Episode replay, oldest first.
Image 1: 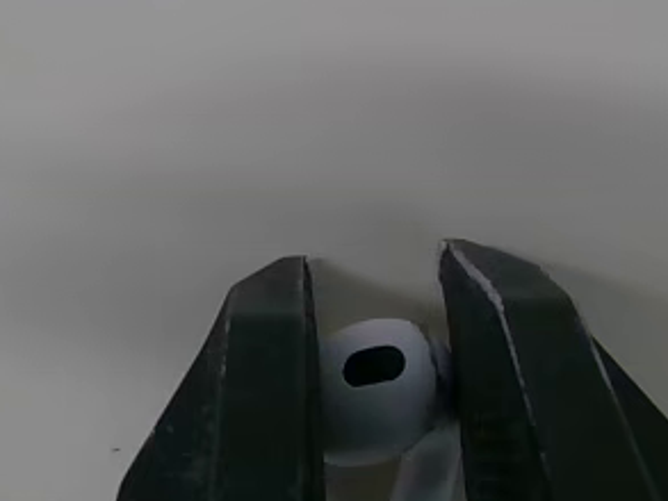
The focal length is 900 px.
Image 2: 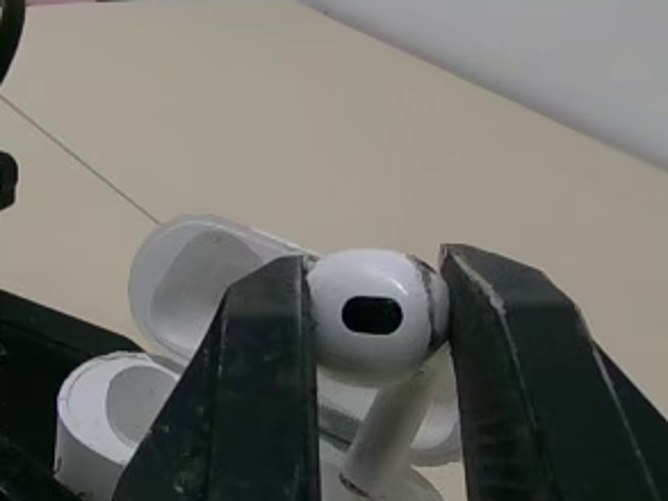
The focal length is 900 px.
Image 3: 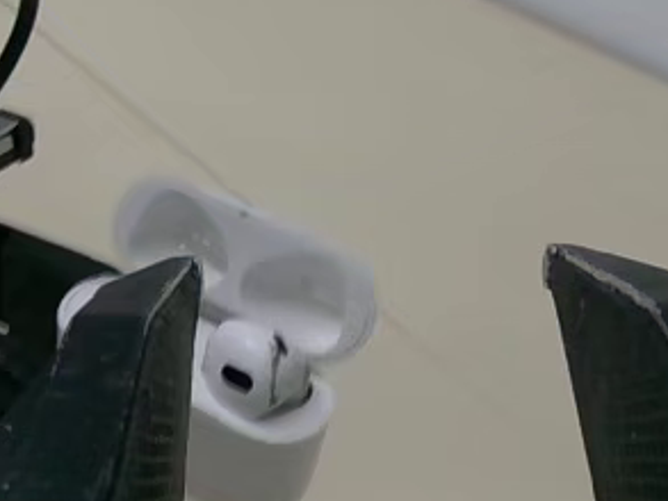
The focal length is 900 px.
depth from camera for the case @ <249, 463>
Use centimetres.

14.3 cm.

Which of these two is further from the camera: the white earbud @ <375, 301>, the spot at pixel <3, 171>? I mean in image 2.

The spot at pixel <3, 171>.

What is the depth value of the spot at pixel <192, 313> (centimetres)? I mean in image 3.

10.6 cm.

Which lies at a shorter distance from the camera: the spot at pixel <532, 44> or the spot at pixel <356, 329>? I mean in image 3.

The spot at pixel <356, 329>.

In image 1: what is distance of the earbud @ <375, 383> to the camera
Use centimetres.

9.0 cm.

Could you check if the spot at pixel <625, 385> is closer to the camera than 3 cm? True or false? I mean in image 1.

False.

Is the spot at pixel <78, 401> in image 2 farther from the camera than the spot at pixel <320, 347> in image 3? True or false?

False.

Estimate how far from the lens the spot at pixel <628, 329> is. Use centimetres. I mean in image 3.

8.3 cm.

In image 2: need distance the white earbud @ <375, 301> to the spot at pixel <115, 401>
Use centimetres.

4.7 cm.

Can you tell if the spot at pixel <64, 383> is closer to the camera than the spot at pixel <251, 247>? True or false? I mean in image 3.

True.

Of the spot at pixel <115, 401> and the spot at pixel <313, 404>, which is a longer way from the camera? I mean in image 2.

The spot at pixel <115, 401>.

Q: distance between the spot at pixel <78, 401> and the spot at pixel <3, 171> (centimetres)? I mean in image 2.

7.4 cm.

